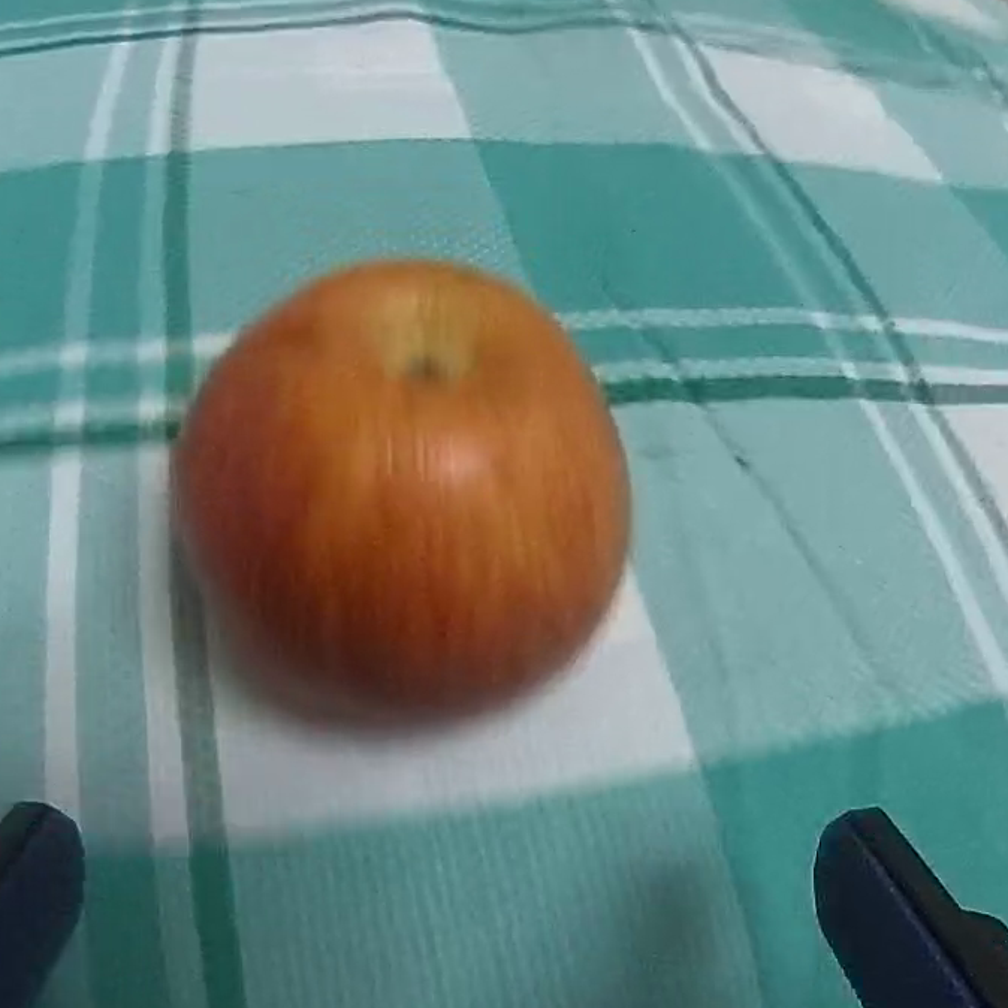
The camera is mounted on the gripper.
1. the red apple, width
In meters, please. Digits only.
0.059
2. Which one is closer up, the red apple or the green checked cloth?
red apple
